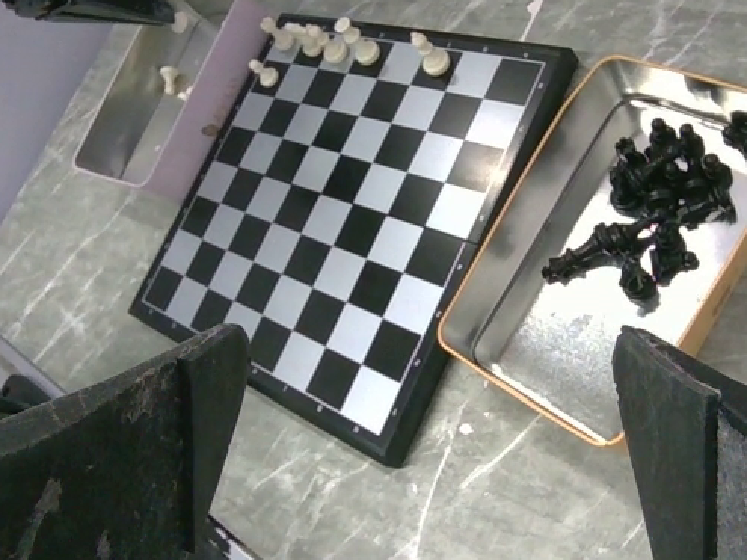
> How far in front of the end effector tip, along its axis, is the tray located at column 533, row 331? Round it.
0.14 metres
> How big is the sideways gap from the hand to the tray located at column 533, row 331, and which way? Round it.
0.05 metres to the right
